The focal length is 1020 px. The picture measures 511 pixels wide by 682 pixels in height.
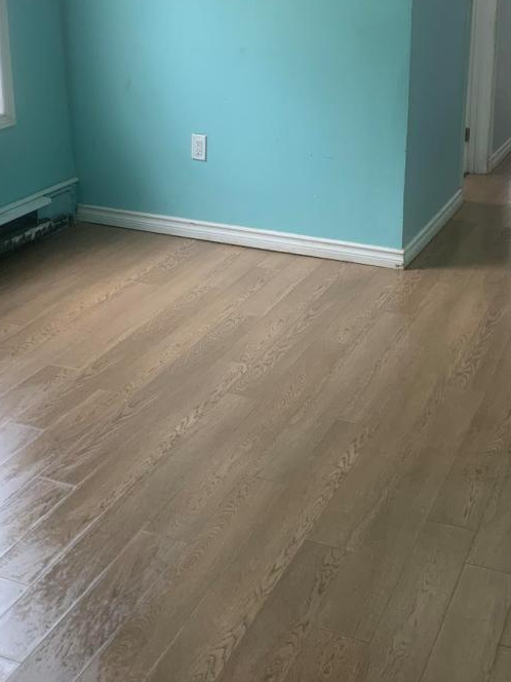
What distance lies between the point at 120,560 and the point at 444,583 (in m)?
0.72

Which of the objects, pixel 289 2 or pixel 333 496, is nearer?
pixel 333 496

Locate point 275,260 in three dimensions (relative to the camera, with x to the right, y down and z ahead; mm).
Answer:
(83, -335, 4200)

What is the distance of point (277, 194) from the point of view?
13.8 feet

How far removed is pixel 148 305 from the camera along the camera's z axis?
3767 mm

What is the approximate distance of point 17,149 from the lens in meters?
4.21

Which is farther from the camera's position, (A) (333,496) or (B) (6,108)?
(B) (6,108)

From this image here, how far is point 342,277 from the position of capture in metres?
4.00

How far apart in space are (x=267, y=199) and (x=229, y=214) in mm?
204

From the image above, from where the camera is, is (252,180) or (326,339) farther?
(252,180)

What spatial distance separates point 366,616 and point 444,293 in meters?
1.87

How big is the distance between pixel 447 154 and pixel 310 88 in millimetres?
919

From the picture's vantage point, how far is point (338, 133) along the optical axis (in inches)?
157

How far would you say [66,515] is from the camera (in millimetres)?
2536

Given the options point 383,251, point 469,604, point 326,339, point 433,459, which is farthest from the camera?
point 383,251

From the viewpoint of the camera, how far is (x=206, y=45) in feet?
13.4

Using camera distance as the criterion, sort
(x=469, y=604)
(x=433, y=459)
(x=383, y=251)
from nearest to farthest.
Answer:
(x=469, y=604), (x=433, y=459), (x=383, y=251)

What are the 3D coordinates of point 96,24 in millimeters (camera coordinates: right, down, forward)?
(-689, -1370, 4289)

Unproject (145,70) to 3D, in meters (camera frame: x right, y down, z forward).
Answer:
(-0.47, -1.16, 4.27)

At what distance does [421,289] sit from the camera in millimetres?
3880

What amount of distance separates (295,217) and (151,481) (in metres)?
1.82

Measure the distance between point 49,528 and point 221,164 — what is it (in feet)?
7.12

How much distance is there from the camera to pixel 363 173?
400cm
